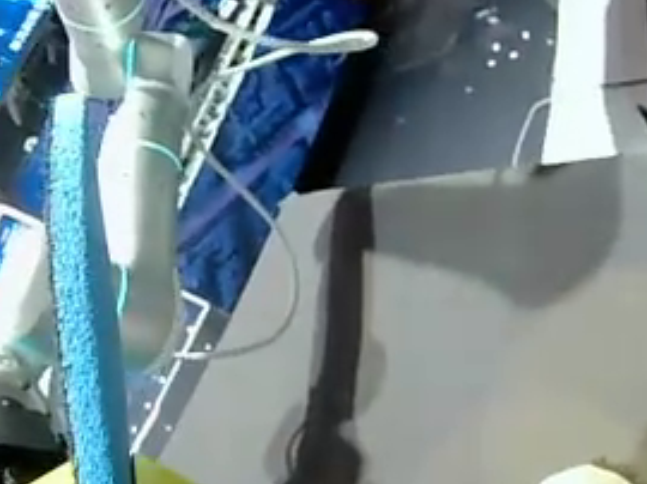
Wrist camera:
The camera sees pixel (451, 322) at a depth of 513mm.
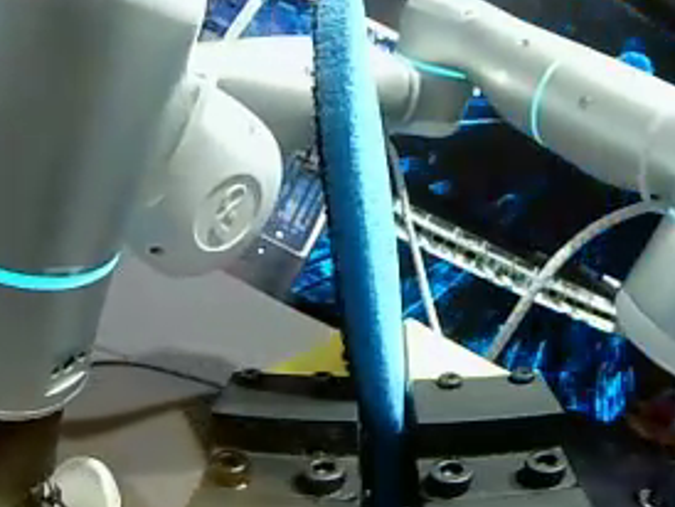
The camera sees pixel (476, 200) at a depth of 2412mm.
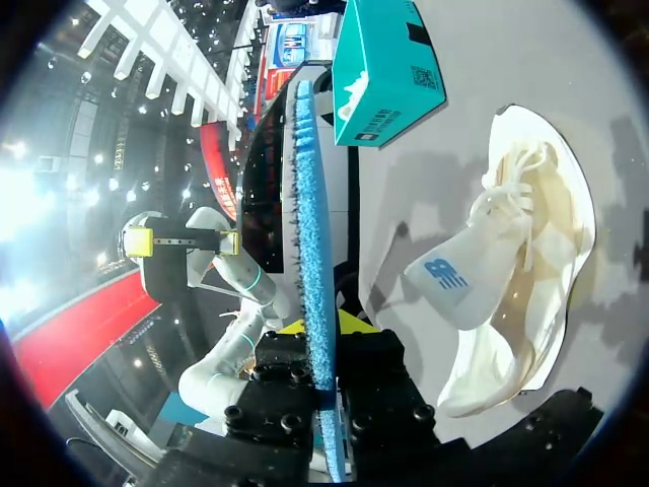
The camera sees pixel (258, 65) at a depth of 4960mm.
